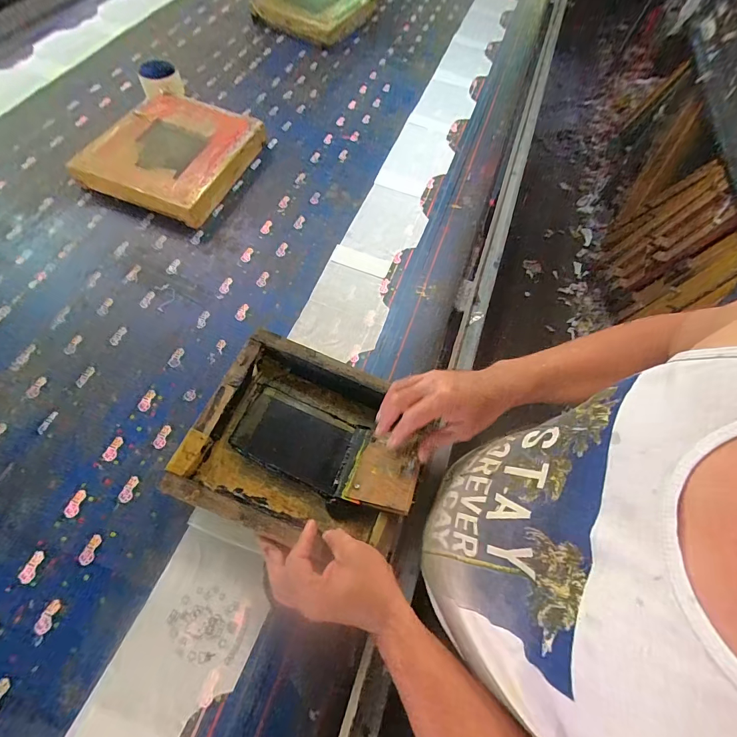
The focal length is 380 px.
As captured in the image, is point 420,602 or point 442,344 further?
point 442,344

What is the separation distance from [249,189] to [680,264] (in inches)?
62.40

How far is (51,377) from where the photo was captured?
1.843 ft

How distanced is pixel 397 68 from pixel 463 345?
2.921 ft

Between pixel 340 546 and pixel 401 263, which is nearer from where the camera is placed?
pixel 340 546

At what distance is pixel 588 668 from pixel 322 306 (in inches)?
21.85

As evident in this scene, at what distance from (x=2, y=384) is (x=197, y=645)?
46.2 centimetres

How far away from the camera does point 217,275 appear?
2.180ft

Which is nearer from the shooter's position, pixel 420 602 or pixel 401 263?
pixel 420 602

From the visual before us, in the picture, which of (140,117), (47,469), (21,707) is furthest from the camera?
(140,117)

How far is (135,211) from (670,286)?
1.777 m

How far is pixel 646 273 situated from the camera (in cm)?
162.8

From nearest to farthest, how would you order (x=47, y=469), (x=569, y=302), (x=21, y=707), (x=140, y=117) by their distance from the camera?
(x=21, y=707) < (x=47, y=469) < (x=140, y=117) < (x=569, y=302)

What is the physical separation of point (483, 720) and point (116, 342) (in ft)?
2.179

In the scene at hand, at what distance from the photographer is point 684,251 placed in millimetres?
1430

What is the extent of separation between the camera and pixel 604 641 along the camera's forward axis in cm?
22.9

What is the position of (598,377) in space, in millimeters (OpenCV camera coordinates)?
(281, 11, 463)

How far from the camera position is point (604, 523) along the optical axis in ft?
0.872

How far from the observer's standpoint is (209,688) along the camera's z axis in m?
0.421

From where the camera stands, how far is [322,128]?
89.1cm

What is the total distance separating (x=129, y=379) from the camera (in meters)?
0.570

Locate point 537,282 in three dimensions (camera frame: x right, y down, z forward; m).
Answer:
(0.957, -0.487, 2.143)

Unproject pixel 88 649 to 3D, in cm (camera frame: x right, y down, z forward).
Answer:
(-31.6, 31.7, 42.7)
